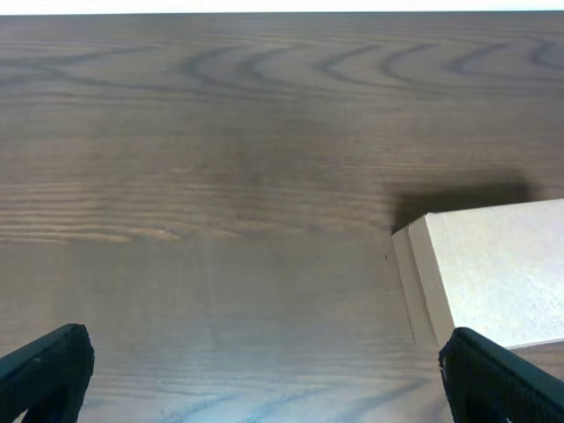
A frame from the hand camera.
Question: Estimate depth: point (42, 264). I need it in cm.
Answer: 44.8 centimetres, roughly.

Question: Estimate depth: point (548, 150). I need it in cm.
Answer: 55.4 centimetres, roughly.

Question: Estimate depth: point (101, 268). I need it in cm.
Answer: 45.4 centimetres, roughly.

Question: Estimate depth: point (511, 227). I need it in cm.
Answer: 40.3 centimetres, roughly.

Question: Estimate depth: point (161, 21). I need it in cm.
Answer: 56.8 centimetres, roughly.

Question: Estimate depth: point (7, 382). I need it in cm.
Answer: 6.8 centimetres, roughly.

